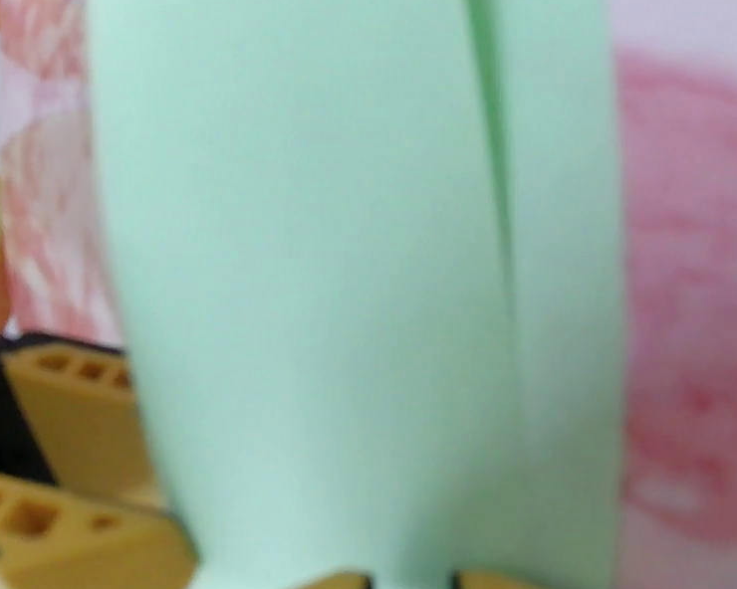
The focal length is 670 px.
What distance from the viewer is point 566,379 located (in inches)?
3.00

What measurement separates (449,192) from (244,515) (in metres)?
0.066

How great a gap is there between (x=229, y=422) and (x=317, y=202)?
41 mm

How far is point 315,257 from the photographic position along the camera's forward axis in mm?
92

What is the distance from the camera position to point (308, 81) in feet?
0.288

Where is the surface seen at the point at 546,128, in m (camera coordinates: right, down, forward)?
(0.020, -0.019, 0.072)

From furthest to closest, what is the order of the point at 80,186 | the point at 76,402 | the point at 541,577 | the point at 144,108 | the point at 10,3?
the point at 10,3, the point at 80,186, the point at 76,402, the point at 144,108, the point at 541,577

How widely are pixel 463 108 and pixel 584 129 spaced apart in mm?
16

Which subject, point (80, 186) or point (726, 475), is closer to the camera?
point (726, 475)

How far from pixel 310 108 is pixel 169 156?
2.9 cm

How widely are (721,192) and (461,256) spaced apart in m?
0.034

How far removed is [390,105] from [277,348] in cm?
3.9

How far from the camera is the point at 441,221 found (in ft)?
0.271

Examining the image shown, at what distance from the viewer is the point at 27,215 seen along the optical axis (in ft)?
1.280

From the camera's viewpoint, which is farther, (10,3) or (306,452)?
(10,3)

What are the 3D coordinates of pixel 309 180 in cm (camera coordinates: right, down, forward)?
(-0.8, -1.6, 9.1)

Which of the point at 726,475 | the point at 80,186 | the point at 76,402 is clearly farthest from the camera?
the point at 80,186

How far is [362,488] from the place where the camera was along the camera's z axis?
0.097m

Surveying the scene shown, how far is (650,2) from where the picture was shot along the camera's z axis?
5.8cm

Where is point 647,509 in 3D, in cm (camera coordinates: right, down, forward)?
(3.2, 2.5, 6.9)

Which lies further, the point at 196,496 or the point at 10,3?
the point at 10,3

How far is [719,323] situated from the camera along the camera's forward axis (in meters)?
0.059

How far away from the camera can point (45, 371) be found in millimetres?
154
